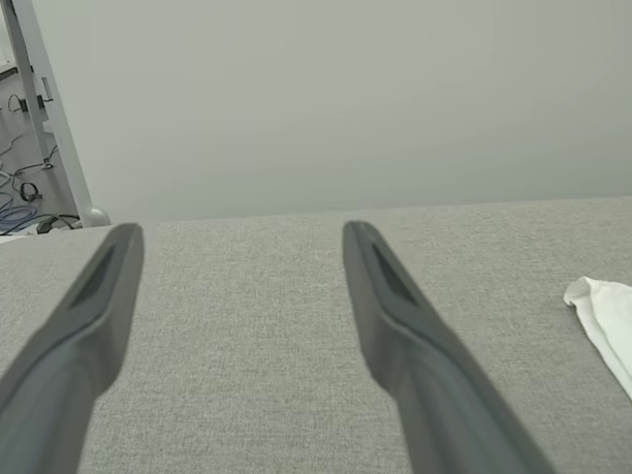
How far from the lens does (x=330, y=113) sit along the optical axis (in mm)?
644

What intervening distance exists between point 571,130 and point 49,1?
66.0 cm

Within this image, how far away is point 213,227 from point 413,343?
40.1 centimetres

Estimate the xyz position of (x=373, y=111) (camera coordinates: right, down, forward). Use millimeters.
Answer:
(69, -157, 640)

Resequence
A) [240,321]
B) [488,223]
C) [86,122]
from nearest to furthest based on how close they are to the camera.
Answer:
1. [240,321]
2. [488,223]
3. [86,122]

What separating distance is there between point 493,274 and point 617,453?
137 mm

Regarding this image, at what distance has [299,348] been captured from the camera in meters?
0.308

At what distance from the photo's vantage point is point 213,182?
710mm

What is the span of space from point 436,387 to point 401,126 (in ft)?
1.988

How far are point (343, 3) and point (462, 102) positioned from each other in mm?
185

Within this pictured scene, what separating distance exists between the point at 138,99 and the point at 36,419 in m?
0.650

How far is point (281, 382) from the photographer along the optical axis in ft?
0.941

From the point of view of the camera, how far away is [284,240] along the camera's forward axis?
1.387 ft

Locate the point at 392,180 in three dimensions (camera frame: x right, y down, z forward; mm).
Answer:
(99, -76, 693)

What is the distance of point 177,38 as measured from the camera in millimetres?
596

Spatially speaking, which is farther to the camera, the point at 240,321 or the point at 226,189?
the point at 226,189

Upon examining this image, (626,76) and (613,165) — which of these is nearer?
(626,76)

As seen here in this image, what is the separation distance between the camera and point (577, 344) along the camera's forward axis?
1.012 ft

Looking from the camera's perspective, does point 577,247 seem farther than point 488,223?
No

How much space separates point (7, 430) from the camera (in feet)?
0.196

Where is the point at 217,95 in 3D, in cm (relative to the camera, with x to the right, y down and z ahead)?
(-12.8, -18.5, 63.5)

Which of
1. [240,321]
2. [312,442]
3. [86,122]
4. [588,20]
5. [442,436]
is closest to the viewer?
[442,436]

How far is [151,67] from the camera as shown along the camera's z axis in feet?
2.025
